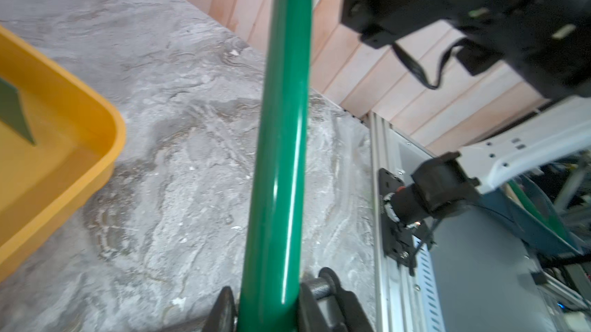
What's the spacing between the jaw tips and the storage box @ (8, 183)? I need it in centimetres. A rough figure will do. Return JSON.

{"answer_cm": 28}

